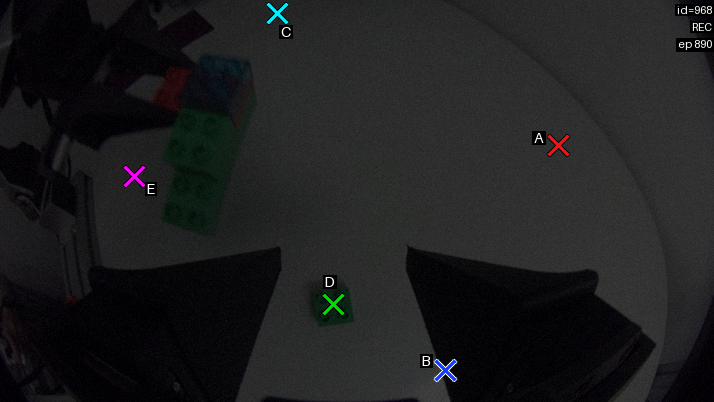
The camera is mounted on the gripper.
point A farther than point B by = 22.8 cm
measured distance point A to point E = 65.1 cm
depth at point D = 19.9 cm
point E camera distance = 27.4 cm
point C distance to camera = 44.4 cm
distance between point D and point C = 55.4 cm
